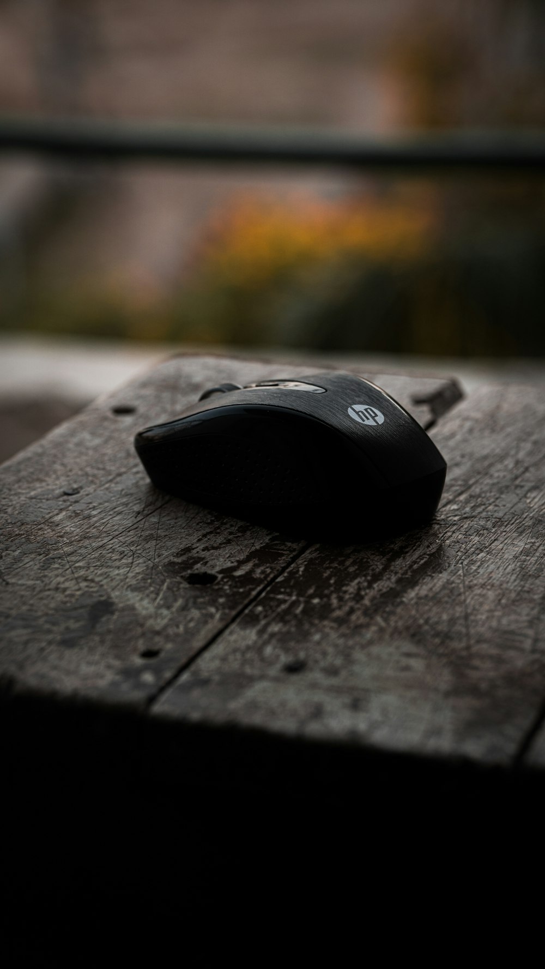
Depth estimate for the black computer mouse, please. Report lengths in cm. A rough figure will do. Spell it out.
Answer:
fifty-one centimetres
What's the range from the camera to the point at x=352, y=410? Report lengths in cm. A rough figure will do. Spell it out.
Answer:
fifty-one centimetres
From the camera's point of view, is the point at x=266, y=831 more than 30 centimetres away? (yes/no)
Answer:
yes
